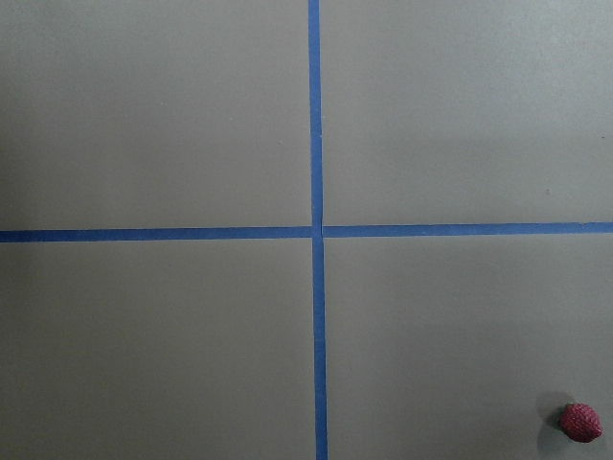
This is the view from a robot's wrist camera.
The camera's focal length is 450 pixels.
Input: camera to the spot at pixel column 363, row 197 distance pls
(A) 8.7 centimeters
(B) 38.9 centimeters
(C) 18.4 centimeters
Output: B
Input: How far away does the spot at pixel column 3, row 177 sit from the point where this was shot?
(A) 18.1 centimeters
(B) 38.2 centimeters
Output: B
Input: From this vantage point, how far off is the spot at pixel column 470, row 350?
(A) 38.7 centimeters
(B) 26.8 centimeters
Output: A
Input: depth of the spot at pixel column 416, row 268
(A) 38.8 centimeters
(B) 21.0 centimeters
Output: A
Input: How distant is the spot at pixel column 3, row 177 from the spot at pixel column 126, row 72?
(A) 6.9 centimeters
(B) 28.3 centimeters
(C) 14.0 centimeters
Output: C
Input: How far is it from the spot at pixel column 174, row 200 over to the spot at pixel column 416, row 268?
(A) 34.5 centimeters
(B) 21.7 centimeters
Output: B
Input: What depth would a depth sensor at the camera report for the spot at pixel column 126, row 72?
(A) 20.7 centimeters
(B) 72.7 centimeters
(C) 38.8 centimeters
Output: C
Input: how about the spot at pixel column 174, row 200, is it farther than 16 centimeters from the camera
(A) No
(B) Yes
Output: B
